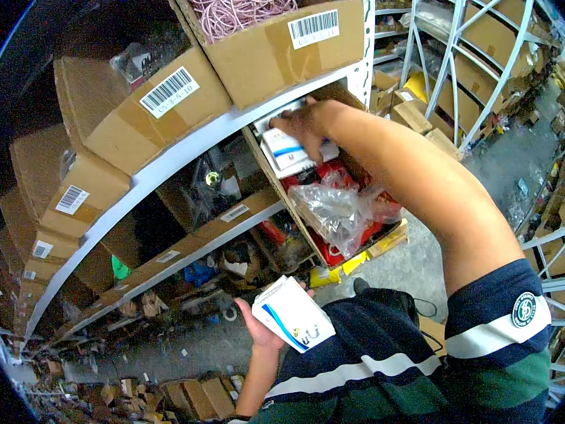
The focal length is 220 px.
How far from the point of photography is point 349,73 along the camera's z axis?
0.25m

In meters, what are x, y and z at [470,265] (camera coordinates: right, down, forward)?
(0.145, 0.043, 0.118)

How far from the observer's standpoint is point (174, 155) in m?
0.26

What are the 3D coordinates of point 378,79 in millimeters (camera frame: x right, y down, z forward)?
(860, -1210, 1565)

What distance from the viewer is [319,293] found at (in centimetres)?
137.2

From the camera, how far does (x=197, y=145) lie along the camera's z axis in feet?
0.84

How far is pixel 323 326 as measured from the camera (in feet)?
1.11

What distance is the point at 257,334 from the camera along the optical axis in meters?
0.37

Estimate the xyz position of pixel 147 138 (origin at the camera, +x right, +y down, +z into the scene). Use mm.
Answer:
(-142, -76, 186)

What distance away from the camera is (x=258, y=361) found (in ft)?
1.21

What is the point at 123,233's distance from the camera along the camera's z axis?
431 millimetres

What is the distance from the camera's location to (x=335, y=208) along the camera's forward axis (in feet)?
1.14

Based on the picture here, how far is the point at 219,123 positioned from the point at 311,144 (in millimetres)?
169
